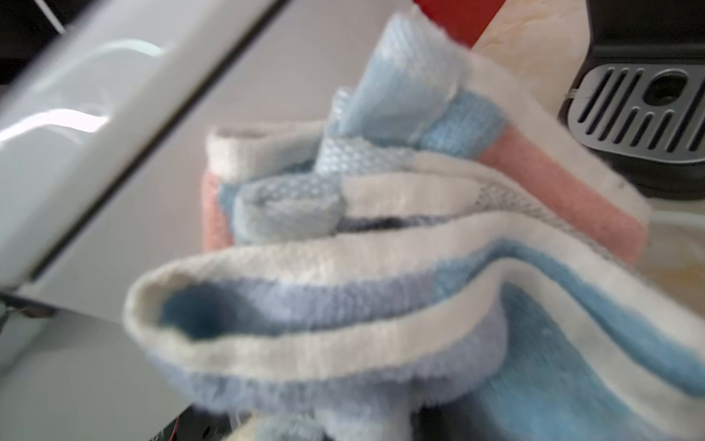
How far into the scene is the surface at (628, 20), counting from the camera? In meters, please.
0.211 m
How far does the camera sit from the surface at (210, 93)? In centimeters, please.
7.7 cm
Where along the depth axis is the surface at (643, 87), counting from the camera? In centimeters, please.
20.6 cm
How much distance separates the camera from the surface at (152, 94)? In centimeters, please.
7.5 cm
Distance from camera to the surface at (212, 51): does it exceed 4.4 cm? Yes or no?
yes
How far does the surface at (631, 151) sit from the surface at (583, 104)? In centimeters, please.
5.1 cm
